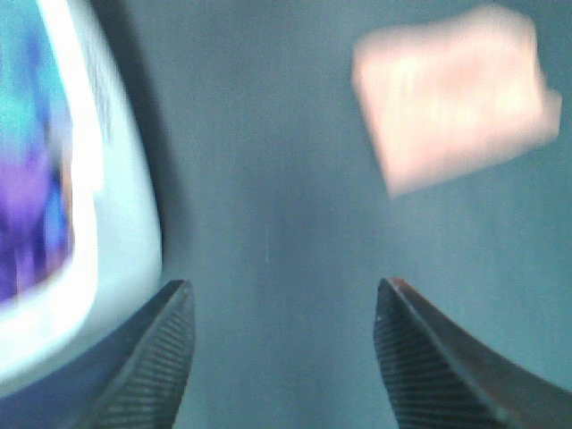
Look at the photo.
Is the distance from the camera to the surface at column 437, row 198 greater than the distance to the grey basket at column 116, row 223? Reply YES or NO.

YES

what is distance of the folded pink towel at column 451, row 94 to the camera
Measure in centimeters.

45.8 cm

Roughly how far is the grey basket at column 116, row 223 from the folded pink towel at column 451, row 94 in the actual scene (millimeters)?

348 mm

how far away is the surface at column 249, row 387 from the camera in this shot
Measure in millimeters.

414 mm

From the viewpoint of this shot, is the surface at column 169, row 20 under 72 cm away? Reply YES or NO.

YES

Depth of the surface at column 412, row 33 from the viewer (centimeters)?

46.7 cm

